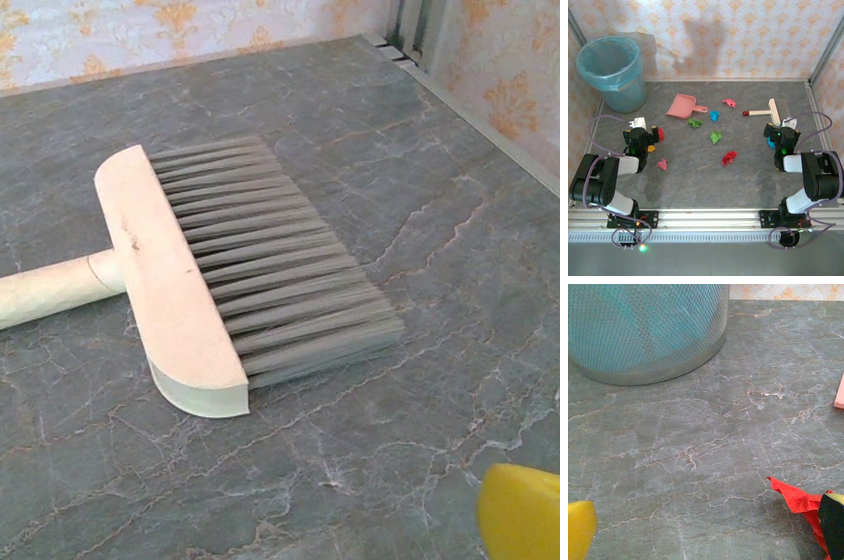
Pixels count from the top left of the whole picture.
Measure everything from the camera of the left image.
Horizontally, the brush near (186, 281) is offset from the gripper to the left.
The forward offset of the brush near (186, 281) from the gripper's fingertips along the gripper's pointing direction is 11.2 cm.
